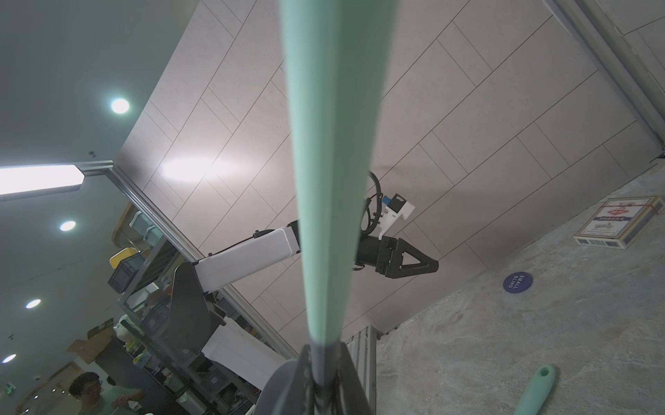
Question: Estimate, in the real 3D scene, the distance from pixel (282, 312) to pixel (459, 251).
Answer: Roughly 57.4 cm

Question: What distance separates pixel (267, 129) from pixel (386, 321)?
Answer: Roughly 64.3 cm

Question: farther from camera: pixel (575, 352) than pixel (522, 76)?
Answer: No

